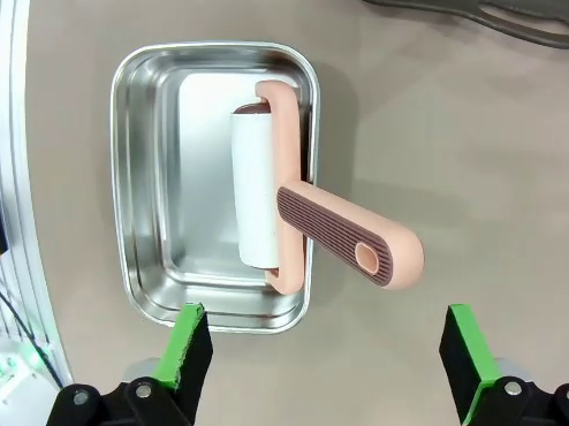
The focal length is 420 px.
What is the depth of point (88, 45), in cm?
26.4
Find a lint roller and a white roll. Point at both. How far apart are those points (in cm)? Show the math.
Lint roller: at (280, 208), depth: about 24.3 cm
White roll: at (252, 147), depth: about 24.3 cm
Offset in the image plane: about 4.0 cm
Depth offset = 24.3 - 24.3 = 0.0 cm
Straight-line distance = sqrt(offset in the image plane^2 + depth offset^2) = sqrt(4.0^2 + 0.0^2) = 4.0 cm
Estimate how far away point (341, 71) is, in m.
0.279
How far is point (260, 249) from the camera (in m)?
0.260
